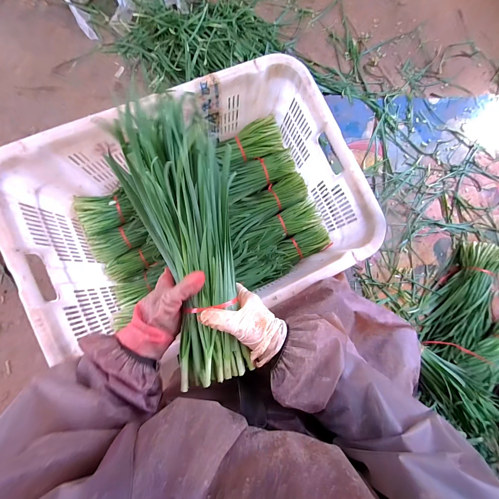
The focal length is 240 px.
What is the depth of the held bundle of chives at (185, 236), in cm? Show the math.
Edges: (138, 102), (228, 380)
Physical span ≈ 39.6 cm
Span in the image = sqrt((228 - 138)^2 + (380 - 102)^2) = 292 px
Depth = focal length * physical span / span in the image = 240 * 39.6 / 292 = 32.5 cm
